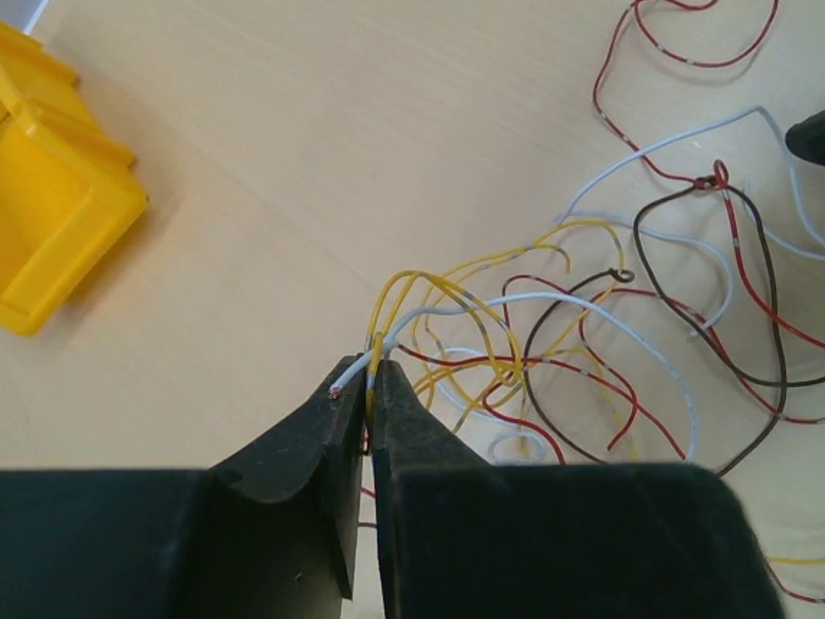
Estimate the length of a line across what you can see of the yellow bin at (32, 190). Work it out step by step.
Real size: about 18.4 cm
Edges: (37, 42), (37, 328)
Apparent size = 328 - 42 = 286 px
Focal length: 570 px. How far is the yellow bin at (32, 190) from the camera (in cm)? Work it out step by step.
Distance from the camera = focal length * real size / apparent size = 570 * 18.4 / 286 = 36.7 cm
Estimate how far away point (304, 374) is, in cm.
30.3
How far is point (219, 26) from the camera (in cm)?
35.4
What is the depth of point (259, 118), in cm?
33.3
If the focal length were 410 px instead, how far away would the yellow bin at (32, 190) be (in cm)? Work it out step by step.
Distance from the camera = focal length * real size / apparent size = 410 * 18.4 / 286 = 26.4 cm
